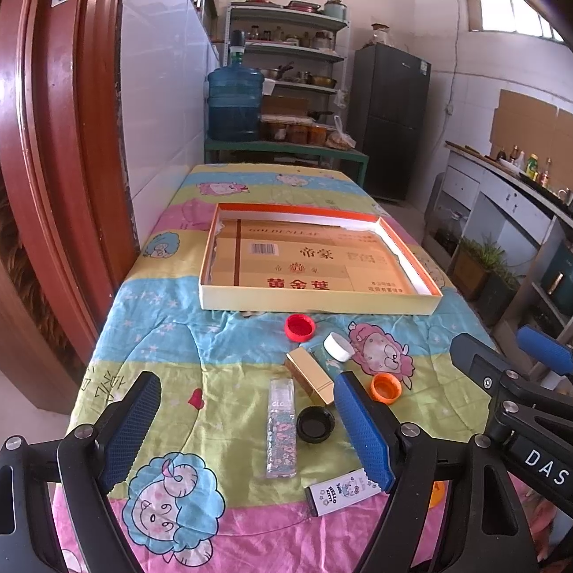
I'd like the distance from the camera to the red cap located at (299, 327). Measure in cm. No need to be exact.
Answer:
28
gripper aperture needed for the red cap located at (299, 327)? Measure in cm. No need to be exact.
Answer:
3
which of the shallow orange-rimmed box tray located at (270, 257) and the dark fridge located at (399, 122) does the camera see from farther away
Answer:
dark fridge
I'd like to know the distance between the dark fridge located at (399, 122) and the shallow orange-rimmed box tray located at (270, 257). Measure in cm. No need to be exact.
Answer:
235
